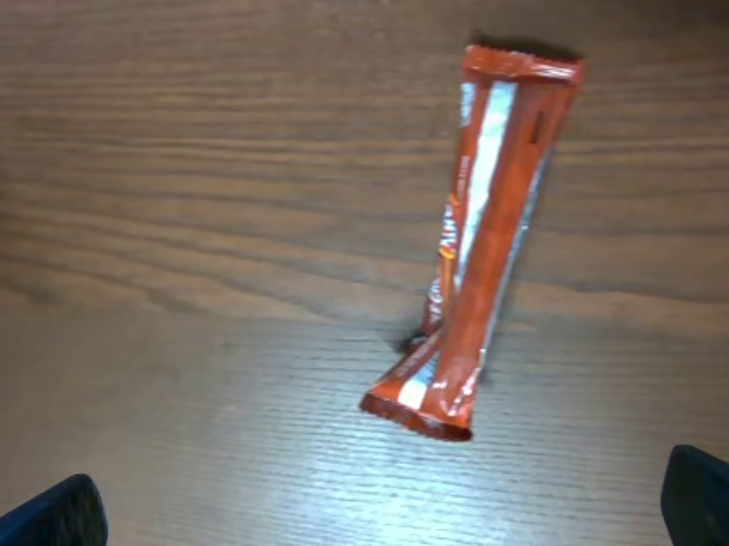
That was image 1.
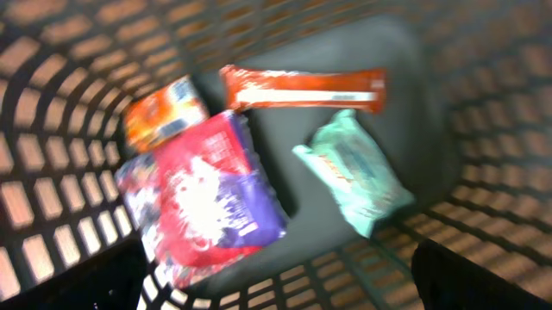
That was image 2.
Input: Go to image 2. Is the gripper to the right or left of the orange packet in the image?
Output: right
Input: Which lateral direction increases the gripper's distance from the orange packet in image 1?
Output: left
